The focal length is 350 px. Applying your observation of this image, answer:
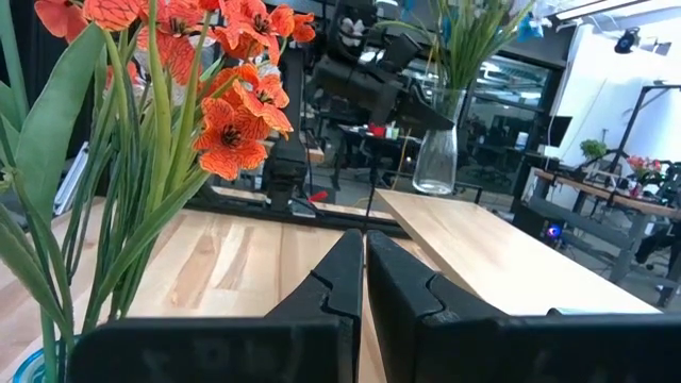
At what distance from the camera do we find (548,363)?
3.5 cm

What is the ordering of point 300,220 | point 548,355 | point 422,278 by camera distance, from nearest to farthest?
point 548,355, point 422,278, point 300,220

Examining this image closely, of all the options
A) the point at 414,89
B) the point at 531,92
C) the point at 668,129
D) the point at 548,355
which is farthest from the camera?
the point at 531,92

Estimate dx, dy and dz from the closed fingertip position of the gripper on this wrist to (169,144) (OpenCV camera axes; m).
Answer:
(-0.084, -0.038, 0.043)

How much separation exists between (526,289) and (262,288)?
333mm

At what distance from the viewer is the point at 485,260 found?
0.373m

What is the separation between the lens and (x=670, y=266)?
293.8 cm

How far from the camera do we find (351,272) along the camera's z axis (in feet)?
0.248

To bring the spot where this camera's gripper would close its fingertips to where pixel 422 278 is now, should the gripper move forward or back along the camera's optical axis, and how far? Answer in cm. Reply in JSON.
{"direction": "back", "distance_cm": 3.6}

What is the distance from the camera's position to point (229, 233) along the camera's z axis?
642mm

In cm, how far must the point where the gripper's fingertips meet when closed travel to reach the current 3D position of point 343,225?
66.7

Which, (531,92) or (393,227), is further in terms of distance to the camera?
(531,92)

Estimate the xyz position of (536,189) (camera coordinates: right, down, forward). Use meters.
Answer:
(2.021, 0.015, 3.500)

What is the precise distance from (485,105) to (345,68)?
433.5cm

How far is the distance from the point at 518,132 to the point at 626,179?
1459mm

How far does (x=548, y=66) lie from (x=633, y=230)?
2.236 metres

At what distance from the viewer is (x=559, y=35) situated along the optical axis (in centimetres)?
411.9

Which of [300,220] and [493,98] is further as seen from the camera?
[493,98]

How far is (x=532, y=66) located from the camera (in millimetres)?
4176

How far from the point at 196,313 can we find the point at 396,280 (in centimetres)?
40.6

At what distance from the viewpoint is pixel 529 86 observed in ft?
13.885

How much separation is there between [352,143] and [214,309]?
3708mm

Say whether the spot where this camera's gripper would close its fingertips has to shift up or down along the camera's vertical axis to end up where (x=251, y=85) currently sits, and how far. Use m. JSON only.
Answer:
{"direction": "up", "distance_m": 0.063}

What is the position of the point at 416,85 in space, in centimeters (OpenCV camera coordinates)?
(10.8, -14.1, 47.6)

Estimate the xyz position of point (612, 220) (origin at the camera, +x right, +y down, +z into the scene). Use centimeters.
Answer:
(248.5, 29.3, 310.3)

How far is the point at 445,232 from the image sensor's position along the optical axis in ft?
1.442

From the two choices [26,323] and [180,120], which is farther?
[26,323]
